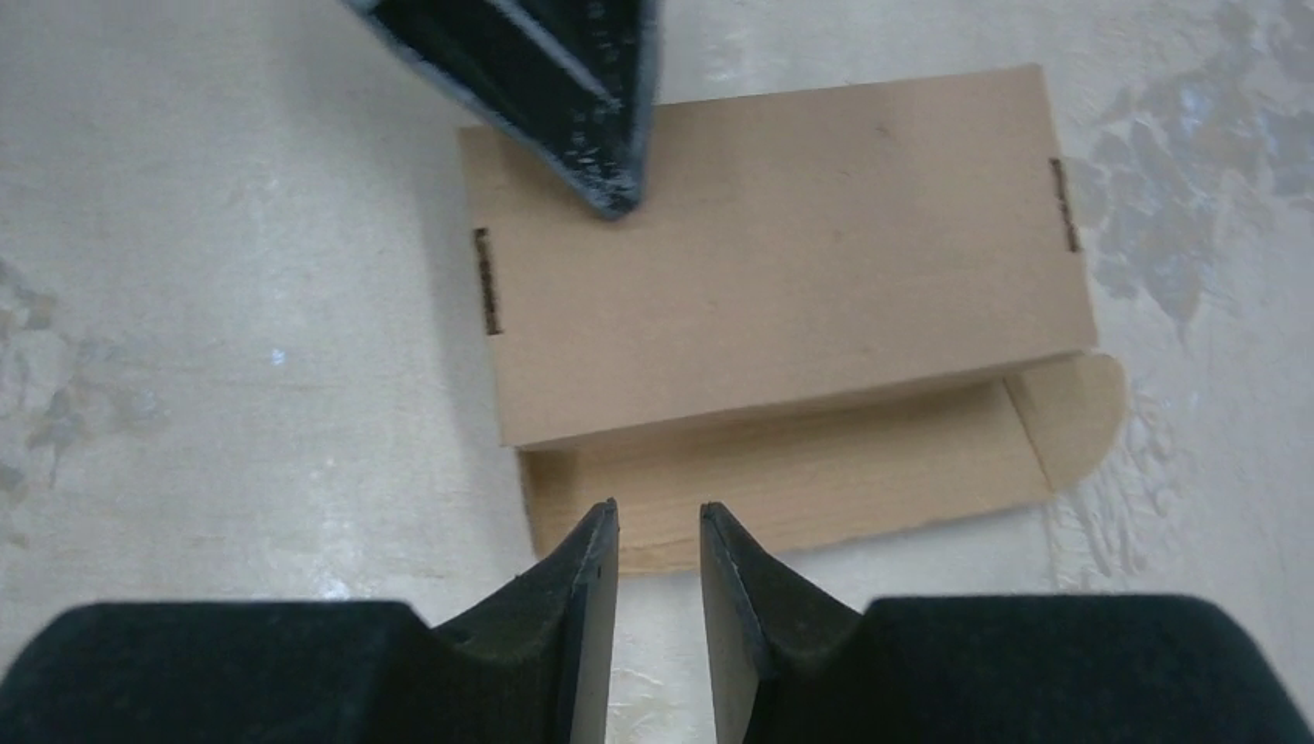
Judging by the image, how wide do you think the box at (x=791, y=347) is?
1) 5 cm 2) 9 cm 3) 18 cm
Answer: 3
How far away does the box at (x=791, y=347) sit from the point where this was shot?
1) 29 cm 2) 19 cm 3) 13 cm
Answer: 2
